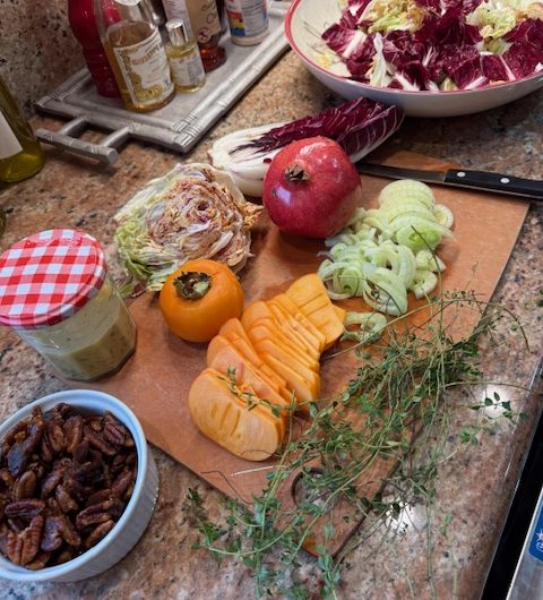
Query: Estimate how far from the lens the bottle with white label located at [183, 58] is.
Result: It's about 95.4cm away.
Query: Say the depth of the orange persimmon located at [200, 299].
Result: Somewhere near 71.3cm.
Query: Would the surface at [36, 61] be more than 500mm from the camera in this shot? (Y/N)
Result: Y
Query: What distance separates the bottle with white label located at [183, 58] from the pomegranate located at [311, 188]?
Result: The distance is about 28.8cm.
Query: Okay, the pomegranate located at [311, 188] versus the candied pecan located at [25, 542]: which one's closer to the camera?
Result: The candied pecan is closer to the camera.
